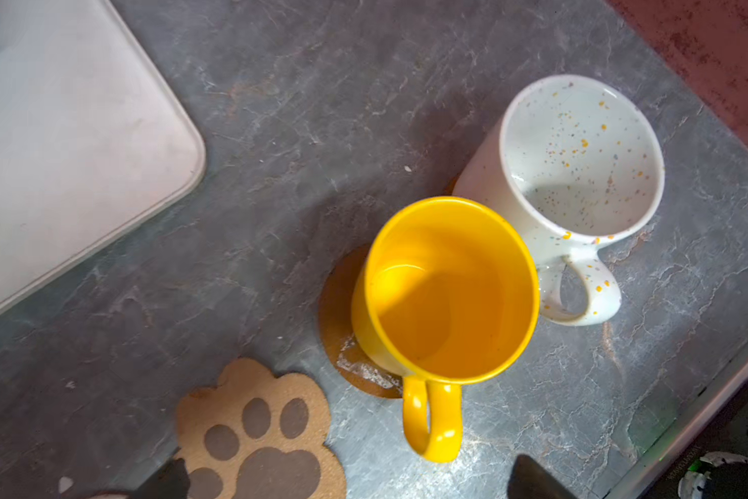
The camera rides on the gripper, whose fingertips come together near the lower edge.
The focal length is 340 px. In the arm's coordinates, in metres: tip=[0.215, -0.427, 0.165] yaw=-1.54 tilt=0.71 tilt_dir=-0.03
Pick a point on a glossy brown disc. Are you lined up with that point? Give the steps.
Glossy brown disc: pixel (339, 306)
Where the gripper would land, going straight down: (332, 415)
Gap right in the image ~ 0.004 m
Gap up in the image ~ 0.071 m
Image right, in the arm's axes = (cos(yaw), sin(yaw)) = (cos(-1.54), sin(-1.54)) = (0.031, -1.000)
Image up, in the arm's axes = (-sin(yaw), cos(yaw)) = (1.000, 0.031)
Move = gap right * image right + gap up * image up = 0.004 * (0.031, -1.000) + 0.071 * (1.000, 0.031) = (0.071, -0.002) m
Target = tip + move = (0.215, -0.427) + (0.071, -0.002) = (0.286, -0.429) m
Length of the move = sqrt(0.071**2 + (-0.002)**2) = 0.071 m
Lined up (within 0.02 m)? 0.071 >= 0.02, so no
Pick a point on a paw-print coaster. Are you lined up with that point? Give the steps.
Paw-print coaster: pixel (260, 469)
Where the gripper would land, going straight down: (332, 415)
Gap right in the image ~ -0.049 m
Gap up in the image ~ -0.032 m
Image right, in the arm's axes = (cos(yaw), sin(yaw)) = (cos(-1.54), sin(-1.54)) = (0.031, -1.000)
Image up, in the arm's axes = (-sin(yaw), cos(yaw)) = (1.000, 0.031)
Move = gap right * image right + gap up * image up = -0.049 * (0.031, -1.000) + (-0.032) * (1.000, 0.031) = (-0.034, 0.048) m
Target = tip + move = (0.215, -0.427) + (-0.034, 0.048) = (0.181, -0.379) m
Length of the move = sqrt((-0.034)**2 + 0.048**2) = 0.059 m
Lined up (within 0.02 m)? 0.059 >= 0.02, so no
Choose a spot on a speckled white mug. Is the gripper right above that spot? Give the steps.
Speckled white mug: pixel (580, 159)
Where the gripper would land, going straight down: (332, 415)
Gap right in the image ~ 0.158 m
Gap up in the image ~ 0.152 m
Image right, in the arm's axes = (cos(yaw), sin(yaw)) = (cos(-1.54), sin(-1.54)) = (0.031, -1.000)
Image up, in the arm's axes = (-sin(yaw), cos(yaw)) = (1.000, 0.031)
Move = gap right * image right + gap up * image up = 0.158 * (0.031, -1.000) + 0.152 * (1.000, 0.031) = (0.157, -0.153) m
Target = tip + move = (0.215, -0.427) + (0.157, -0.153) = (0.372, -0.580) m
Length of the move = sqrt(0.157**2 + (-0.153)**2) = 0.219 m
Lined up (within 0.02 m)? 0.219 >= 0.02, so no
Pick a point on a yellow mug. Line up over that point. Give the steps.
Yellow mug: pixel (444, 290)
Where the gripper would land, going straight down: (332, 415)
Gap right in the image ~ 0.076 m
Gap up in the image ~ 0.079 m
Image right, in the arm's axes = (cos(yaw), sin(yaw)) = (cos(-1.54), sin(-1.54)) = (0.031, -1.000)
Image up, in the arm's axes = (-sin(yaw), cos(yaw)) = (1.000, 0.031)
Move = gap right * image right + gap up * image up = 0.076 * (0.031, -1.000) + 0.079 * (1.000, 0.031) = (0.081, -0.074) m
Target = tip + move = (0.215, -0.427) + (0.081, -0.074) = (0.296, -0.501) m
Length of the move = sqrt(0.081**2 + (-0.074)**2) = 0.110 m
Lined up already (within 0.02 m)? 0.110 >= 0.02, so no
